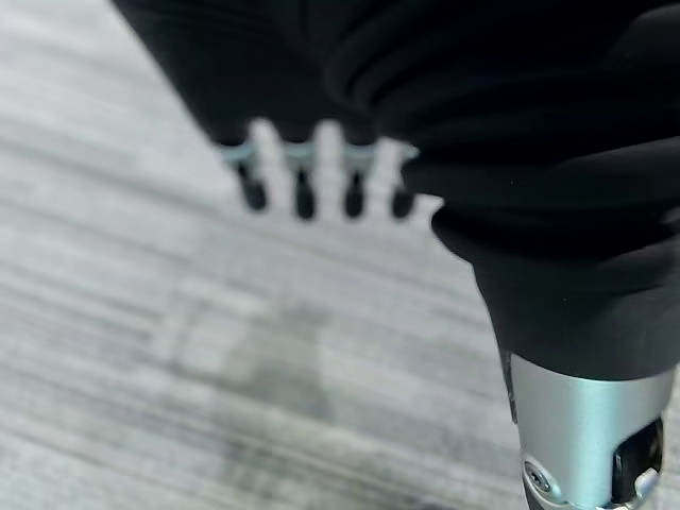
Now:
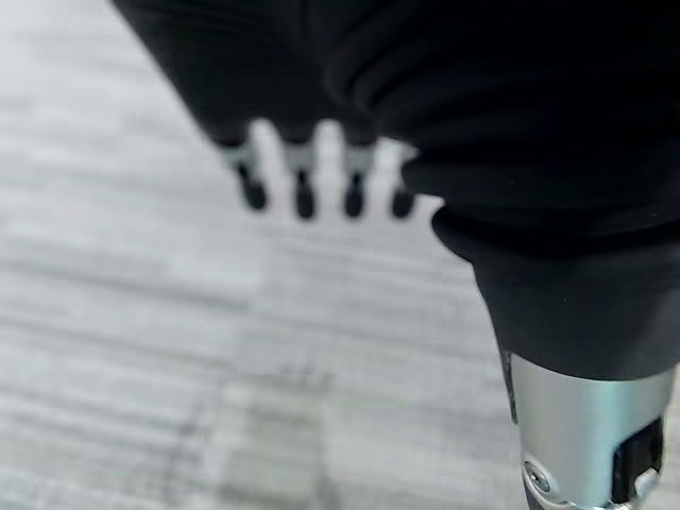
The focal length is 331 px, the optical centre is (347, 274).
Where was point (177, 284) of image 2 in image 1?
[144, 177]
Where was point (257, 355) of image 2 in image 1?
[216, 257]
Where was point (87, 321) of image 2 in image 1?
[52, 202]
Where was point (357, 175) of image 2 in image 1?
on the gripper
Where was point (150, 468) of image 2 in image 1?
[101, 342]
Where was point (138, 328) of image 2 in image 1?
[101, 216]
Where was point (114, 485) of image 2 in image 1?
[66, 352]
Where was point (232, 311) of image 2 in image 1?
[196, 212]
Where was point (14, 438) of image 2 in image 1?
out of view
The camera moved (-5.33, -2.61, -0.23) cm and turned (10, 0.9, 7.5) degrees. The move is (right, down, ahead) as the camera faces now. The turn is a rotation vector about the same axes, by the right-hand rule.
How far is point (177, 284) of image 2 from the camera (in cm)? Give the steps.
Same point in image 1: (144, 177)
Lens distortion: small
With the camera's turn undone = (144, 177) rotated by (-10, -0.9, -7.5) degrees = (136, 263)
Parallax in x = 136 − 177 = -41 px
Pixels from centre = 136 − 347 = -211 px
Depth = (focal length × move right − pixels from centre × move ahead) ÷ parallax = (331 × (-5.33) − (-211) × (-0.23)) ÷ (-41) = (-1764.23 − 48.53) ÷ (-41) = -1812.76 ÷ (-41) = 44.2 cm
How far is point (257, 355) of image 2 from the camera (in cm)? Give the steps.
Same point in image 1: (216, 257)
Lens distortion: small
With the camera's turn undone = (216, 257) rotated by (-10, -0.9, -7.5) degrees = (211, 333)
Parallax in x = 211 − 257 = -46 px
Pixels from centre = 211 − 347 = -136 px
Depth = (focal length × move right − pixels from centre × move ahead) ÷ parallax = (331 × (-5.33) − (-136) × (-0.23)) ÷ (-46) = (-1764.23 − 31.28) ÷ (-46) = -1795.51 ÷ (-46) = 39.0 cm
